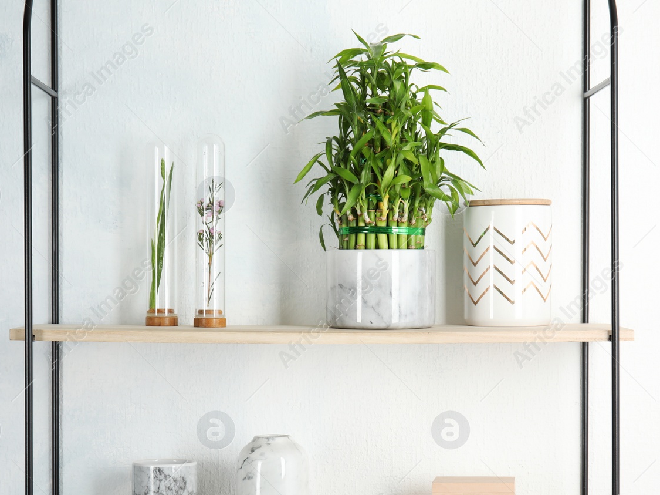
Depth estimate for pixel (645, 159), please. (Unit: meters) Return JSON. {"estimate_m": 1.340}
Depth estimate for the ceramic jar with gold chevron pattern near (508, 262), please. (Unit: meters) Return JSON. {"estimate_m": 1.228}
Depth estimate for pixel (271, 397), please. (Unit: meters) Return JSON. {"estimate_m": 1.334}
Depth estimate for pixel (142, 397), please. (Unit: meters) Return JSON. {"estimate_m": 1.330}
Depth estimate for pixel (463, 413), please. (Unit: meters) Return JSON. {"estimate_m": 1.336}
